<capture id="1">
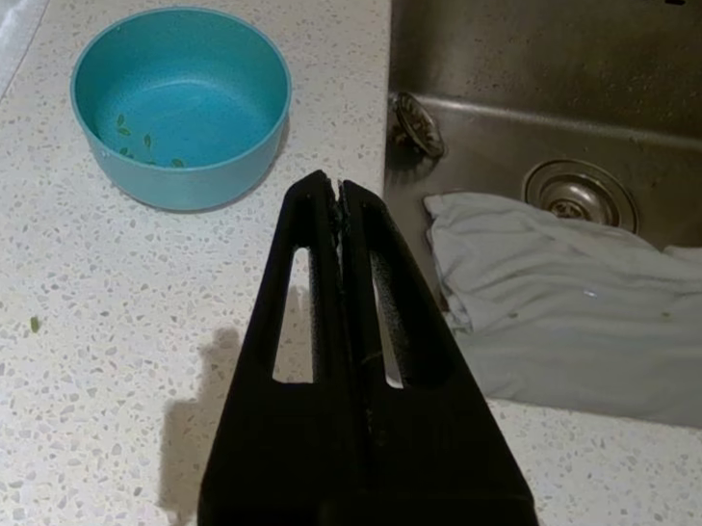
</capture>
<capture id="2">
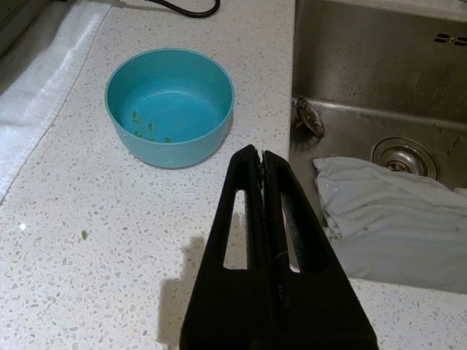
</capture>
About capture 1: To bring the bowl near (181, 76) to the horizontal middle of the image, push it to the right.
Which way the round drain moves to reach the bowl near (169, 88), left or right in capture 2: left.
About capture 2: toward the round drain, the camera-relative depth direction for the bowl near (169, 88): farther
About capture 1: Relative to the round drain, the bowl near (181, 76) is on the left in the image.
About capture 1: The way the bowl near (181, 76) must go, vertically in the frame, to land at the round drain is down.
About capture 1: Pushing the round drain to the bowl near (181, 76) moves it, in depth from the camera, closer
